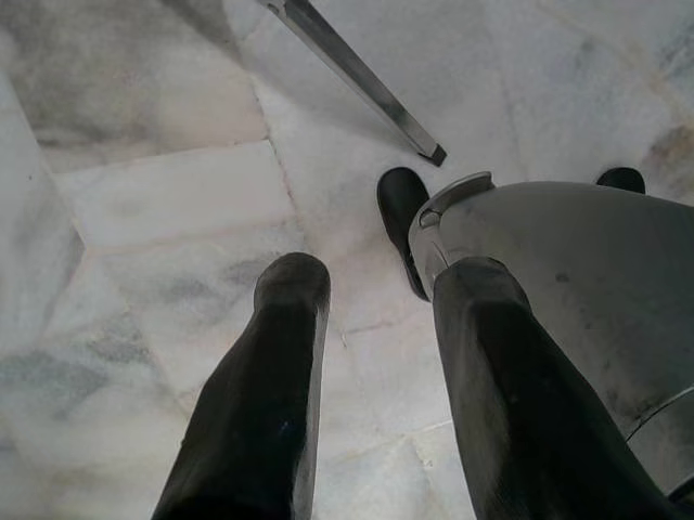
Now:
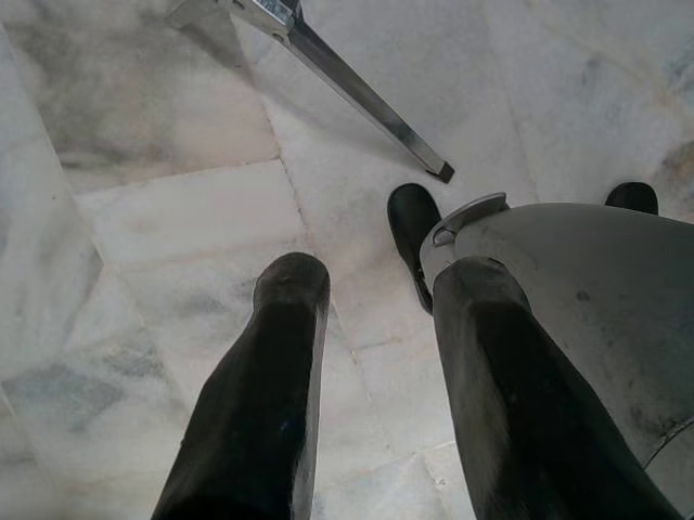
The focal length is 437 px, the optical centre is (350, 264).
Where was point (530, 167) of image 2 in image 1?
[522, 151]
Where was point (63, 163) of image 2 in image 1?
[39, 140]
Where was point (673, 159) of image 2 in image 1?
[662, 145]
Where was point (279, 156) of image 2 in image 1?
[268, 137]
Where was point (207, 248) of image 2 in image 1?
[194, 231]
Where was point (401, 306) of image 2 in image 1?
[392, 290]
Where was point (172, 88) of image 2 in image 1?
[156, 63]
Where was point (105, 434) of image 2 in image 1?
[90, 421]
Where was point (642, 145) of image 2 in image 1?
[632, 130]
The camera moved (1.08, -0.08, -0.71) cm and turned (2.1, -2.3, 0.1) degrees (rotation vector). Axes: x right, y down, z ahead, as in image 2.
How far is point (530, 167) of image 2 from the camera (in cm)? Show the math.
Same point in image 1: (522, 151)
Lens distortion: small
Without the rotation = (522, 151) rotated by (-2.1, 2.3, -0.1) degrees = (541, 166)
Shift in x = 541 - 530 = 11 px
Pixels from centre = 541 - 350 = 191 px
Depth = (focal length * move right - pixels from centre * move ahead) / shift = (437 * 1.08 - 191 * (-0.71)) / 11 = (471.96 - (-135.61)) / 11 = 607.57 / 11 = 55.2 cm
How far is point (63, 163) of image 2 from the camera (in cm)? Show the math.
Same point in image 1: (39, 140)
Lens distortion: small
Without the rotation = (39, 140) rotated by (-2.1, 2.3, -0.1) degrees = (67, 161)
Shift in x = 67 - 63 = 4 px, too small to triangulate
Depth ≈ 57.0 cm
